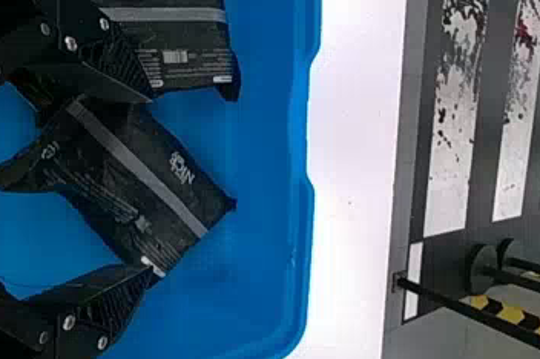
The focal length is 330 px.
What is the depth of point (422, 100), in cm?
158.0
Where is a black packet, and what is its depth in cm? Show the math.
Location: (105, 157)
Edges: (48, 124), (180, 259)
Apparent size = sqrt((180 - 48)**2 + (259 - 124)**2) = 189 px
Physical size ~ 10.7 cm
Depth = focal length * physical size / apparent size = 330 * 10.7 / 189 = 18.7 cm
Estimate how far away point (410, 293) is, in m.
1.721
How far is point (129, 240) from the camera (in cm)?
19.8
